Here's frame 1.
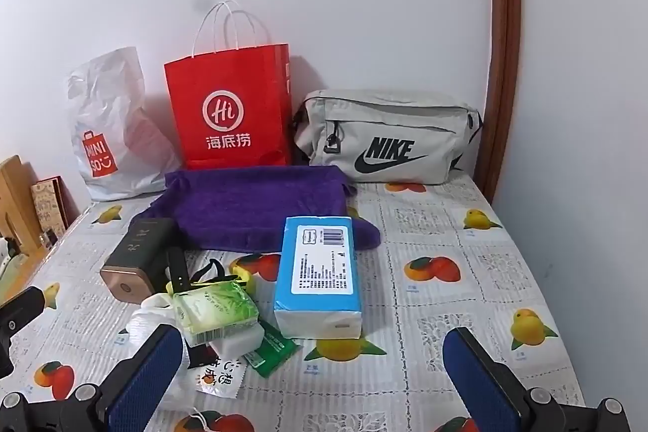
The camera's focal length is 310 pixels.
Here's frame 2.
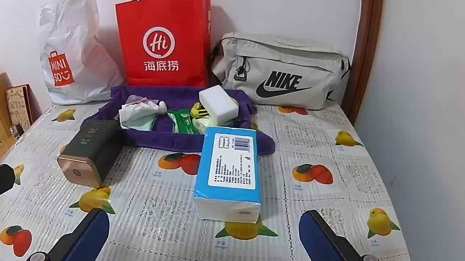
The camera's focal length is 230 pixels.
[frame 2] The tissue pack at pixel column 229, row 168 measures 9 centimeters across.
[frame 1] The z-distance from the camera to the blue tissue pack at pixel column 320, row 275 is 33 centimeters.
